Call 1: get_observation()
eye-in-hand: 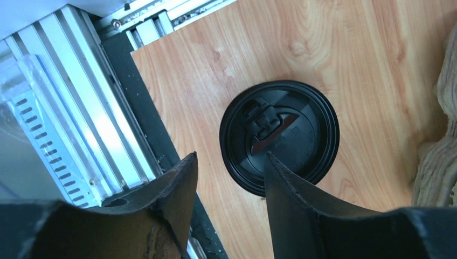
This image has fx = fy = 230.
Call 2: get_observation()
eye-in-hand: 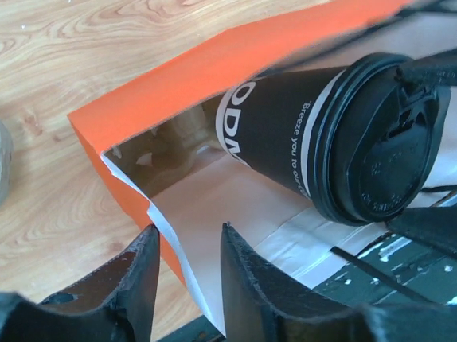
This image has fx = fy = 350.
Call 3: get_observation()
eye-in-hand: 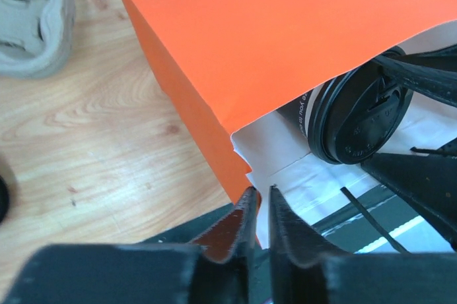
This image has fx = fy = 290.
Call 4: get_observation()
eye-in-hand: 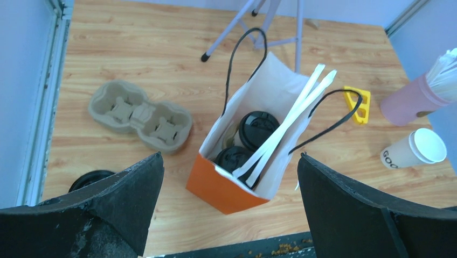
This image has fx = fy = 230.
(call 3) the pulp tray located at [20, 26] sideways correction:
0.237 m to the left
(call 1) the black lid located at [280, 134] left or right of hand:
right
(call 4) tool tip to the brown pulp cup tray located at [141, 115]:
0.394 m
